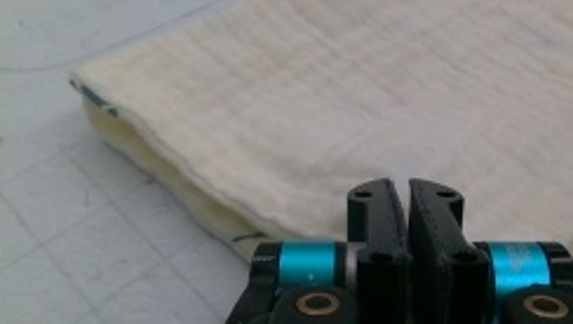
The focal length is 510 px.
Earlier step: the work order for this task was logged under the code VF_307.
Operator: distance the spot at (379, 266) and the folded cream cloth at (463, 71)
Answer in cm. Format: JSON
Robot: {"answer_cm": 13.6}
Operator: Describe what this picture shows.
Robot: A black gripper with shiny blue parts is in front of a folded cream cloth lying on a pale surface marked with faint lines.
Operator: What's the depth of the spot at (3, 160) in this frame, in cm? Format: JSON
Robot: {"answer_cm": 15.3}
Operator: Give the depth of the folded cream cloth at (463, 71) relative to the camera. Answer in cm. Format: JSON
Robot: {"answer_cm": 18.9}
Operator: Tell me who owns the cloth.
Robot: Can't tell from the photo.
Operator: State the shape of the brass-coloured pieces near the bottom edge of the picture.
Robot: They are round rings.
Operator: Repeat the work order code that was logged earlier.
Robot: The work order code was VF_307.
